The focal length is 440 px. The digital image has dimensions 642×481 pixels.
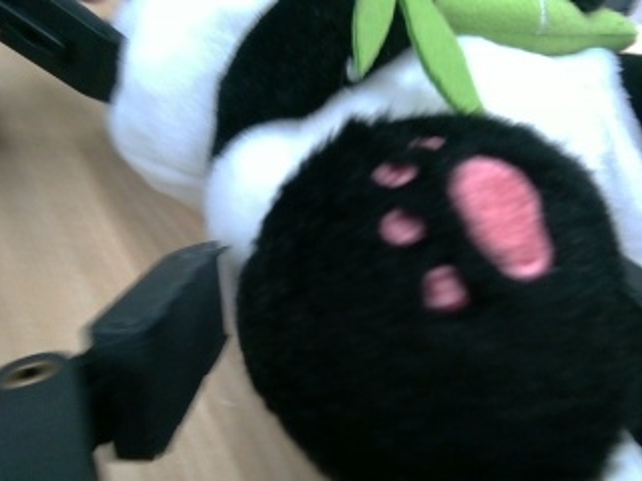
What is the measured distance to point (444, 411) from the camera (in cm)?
6.3

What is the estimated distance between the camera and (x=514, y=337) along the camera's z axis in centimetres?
6.2

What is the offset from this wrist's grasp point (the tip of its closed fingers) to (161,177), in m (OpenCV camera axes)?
(-0.071, -0.030, 0.043)

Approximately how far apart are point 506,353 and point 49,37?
0.539ft

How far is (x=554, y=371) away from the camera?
0.06 m

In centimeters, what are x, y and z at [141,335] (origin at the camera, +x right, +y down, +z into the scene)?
(-2.6, 1.4, 6.5)

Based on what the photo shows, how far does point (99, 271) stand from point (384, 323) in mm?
162

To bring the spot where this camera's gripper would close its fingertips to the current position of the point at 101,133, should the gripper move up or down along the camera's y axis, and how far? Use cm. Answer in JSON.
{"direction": "up", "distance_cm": 6.8}

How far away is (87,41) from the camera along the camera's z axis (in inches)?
5.74

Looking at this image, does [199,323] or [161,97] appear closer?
[199,323]

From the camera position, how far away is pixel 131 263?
0.19 metres

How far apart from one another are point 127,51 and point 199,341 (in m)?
0.11

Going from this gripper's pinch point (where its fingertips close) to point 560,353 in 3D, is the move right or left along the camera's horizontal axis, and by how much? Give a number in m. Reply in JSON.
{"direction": "right", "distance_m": 0.019}

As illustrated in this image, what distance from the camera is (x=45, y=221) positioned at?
0.21 m

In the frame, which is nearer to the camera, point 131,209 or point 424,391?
point 424,391

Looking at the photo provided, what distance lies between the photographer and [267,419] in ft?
0.49

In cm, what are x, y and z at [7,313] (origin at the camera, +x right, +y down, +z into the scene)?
(-12.5, 2.9, 18.1)

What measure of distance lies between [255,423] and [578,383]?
0.11m

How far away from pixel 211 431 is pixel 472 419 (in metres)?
0.11

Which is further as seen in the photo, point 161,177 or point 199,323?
point 161,177

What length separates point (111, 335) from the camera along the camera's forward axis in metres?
0.07

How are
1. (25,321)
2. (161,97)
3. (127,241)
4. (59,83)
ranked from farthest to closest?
(59,83) → (127,241) → (25,321) → (161,97)

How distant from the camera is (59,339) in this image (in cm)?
17.3

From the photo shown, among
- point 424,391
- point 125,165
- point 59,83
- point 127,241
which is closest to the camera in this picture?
point 424,391

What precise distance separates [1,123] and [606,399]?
1.019 ft

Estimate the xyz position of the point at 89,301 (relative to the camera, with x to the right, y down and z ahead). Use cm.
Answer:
(-9.4, 2.5, 18.2)

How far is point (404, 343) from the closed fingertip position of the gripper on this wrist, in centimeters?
4.7
